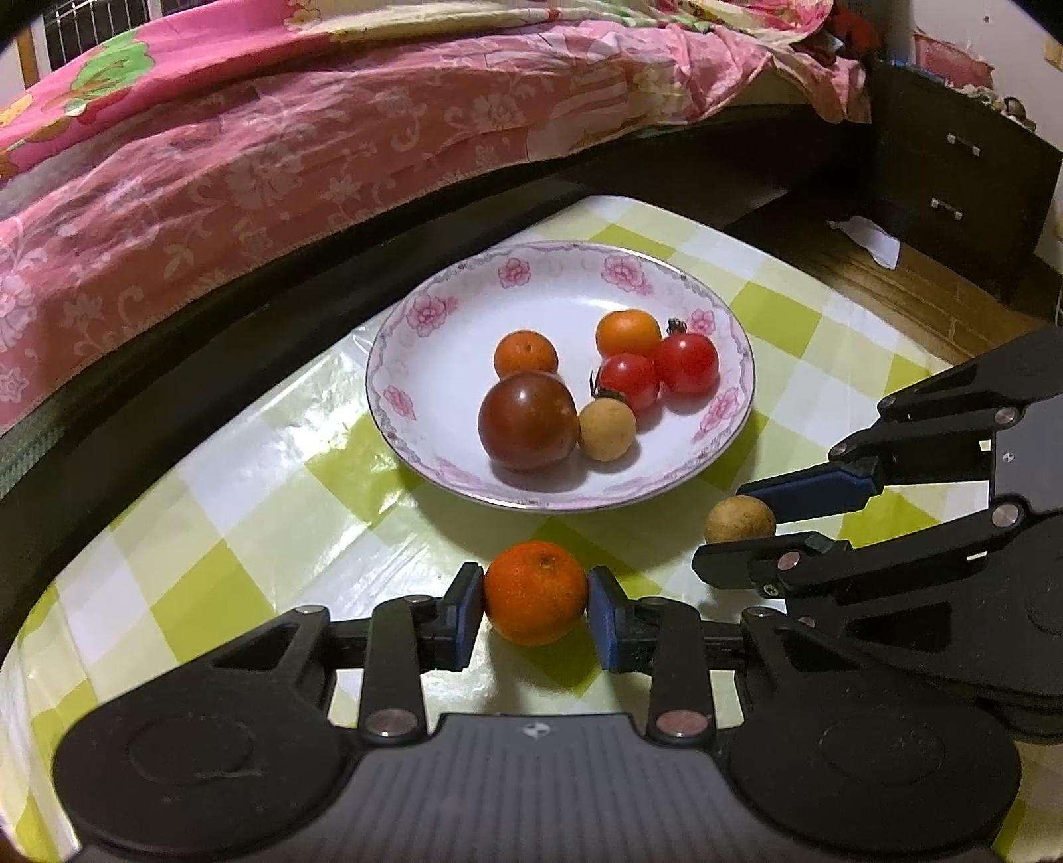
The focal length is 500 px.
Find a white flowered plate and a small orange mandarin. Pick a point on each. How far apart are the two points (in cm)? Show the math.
White flowered plate: at (412, 359), depth ≈ 24.4 cm
Small orange mandarin: at (535, 593), depth ≈ 13.8 cm
Offset across the image ≈ 10.9 cm
Depth offset = 24.4 - 13.8 = 10.6 cm
Total distance = sqrt(offset across the image^2 + depth offset^2) = sqrt(10.9^2 + 10.6^2) = 15.2 cm
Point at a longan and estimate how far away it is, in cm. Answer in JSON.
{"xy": [739, 520], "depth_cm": 15.9}
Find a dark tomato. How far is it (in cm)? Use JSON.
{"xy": [529, 420], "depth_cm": 18.8}
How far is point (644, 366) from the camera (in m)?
0.218
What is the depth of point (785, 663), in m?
0.072
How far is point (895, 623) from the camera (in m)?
0.079
